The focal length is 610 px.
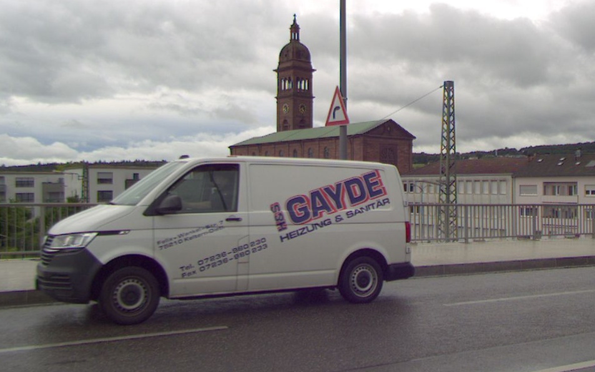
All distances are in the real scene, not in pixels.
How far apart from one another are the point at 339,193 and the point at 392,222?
34.6 inches

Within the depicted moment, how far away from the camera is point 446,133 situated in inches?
1344

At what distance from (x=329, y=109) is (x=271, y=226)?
173 inches

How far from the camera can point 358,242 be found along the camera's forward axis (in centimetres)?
829

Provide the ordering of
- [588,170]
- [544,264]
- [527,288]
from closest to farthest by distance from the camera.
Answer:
1. [527,288]
2. [544,264]
3. [588,170]

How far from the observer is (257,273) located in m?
7.71

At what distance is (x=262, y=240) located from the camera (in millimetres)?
7723

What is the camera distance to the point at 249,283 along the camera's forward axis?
25.3 feet

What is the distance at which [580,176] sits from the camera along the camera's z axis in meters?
71.0

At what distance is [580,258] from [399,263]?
270 inches

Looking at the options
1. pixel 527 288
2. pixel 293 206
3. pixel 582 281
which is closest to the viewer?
pixel 293 206

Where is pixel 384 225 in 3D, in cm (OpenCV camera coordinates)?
(121, 53, 845)

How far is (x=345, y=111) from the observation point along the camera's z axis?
37.2 feet

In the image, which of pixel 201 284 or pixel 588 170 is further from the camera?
pixel 588 170

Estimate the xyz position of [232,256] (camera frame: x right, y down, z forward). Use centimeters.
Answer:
(-77, 82, 759)

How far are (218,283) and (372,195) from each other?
2404 millimetres

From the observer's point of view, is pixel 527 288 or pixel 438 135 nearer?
pixel 527 288

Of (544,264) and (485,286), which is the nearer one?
(485,286)

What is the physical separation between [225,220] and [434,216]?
3.14 m

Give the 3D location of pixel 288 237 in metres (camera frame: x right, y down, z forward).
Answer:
(-0.10, 0.62, 7.85)

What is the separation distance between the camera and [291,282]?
26.2 feet

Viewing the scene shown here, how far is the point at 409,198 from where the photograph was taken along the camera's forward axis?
8.74 m

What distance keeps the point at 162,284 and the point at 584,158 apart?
74822 millimetres
